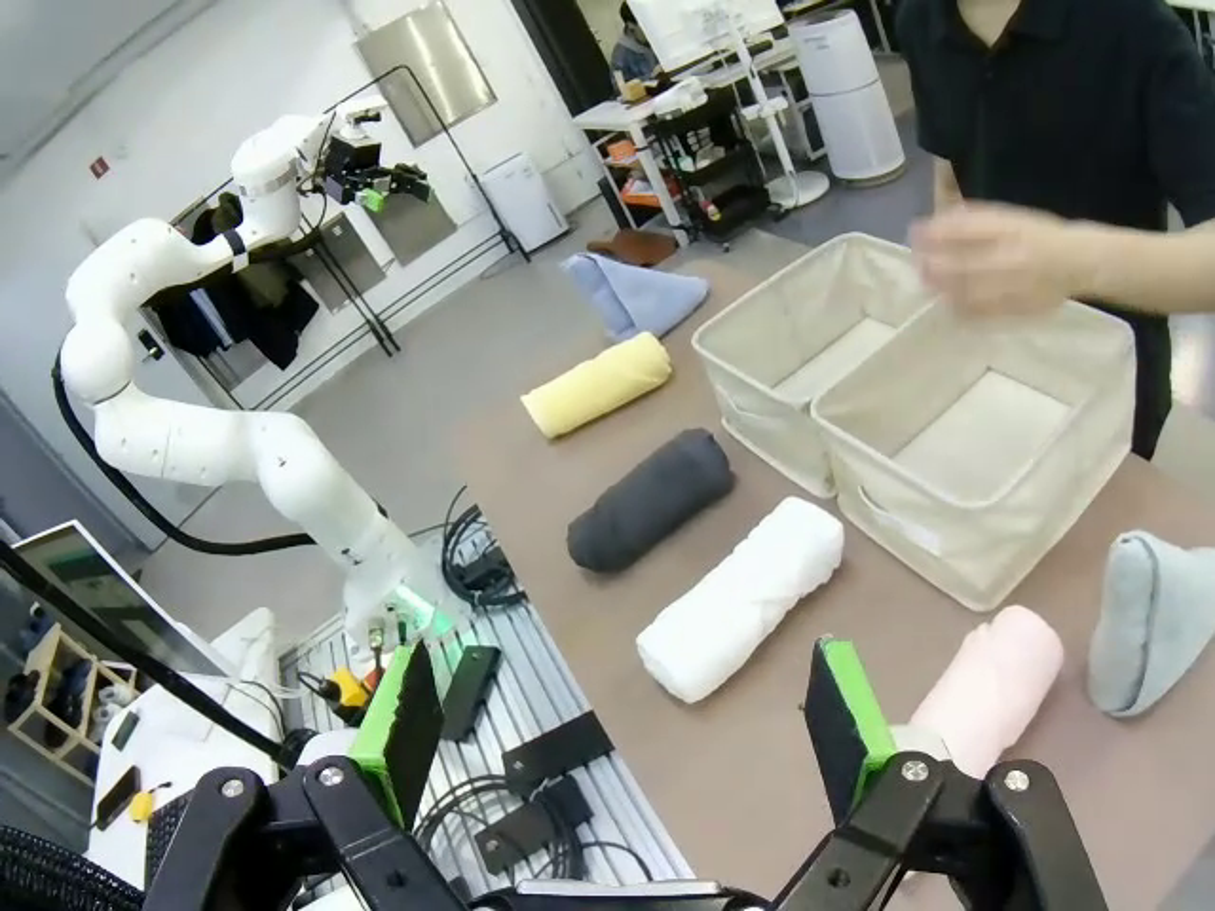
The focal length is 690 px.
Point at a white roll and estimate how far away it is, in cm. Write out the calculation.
Pixel: (741, 598)
Edges: (658, 682), (827, 513)
Span in pixels = √((827 - 658)² + (682 - 513)²) = 239 px
True span ≈ 22.0 cm
Depth = focal length · true span / span in pixels = 690 · 22.0 / 239 = 63.5 cm
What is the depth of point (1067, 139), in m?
0.54
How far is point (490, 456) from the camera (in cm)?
107.8
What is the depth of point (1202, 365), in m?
1.49
